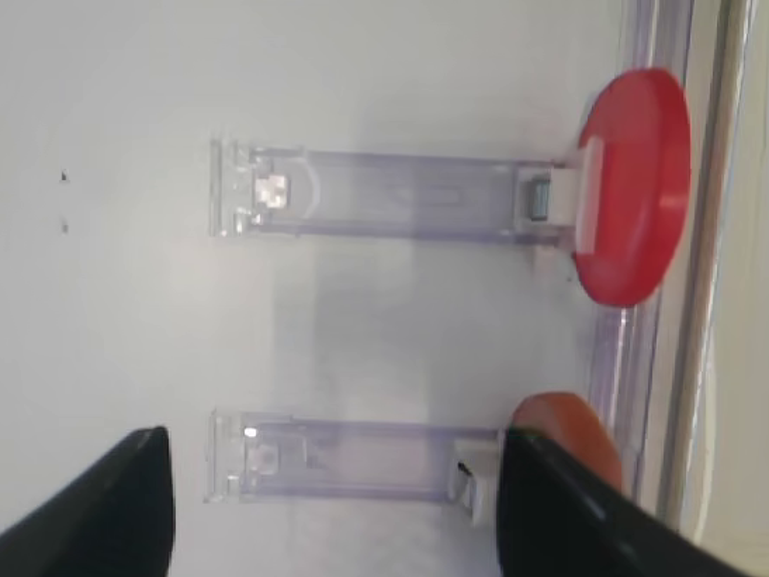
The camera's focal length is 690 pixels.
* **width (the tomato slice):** 39 millimetres
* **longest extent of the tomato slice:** 79 millimetres
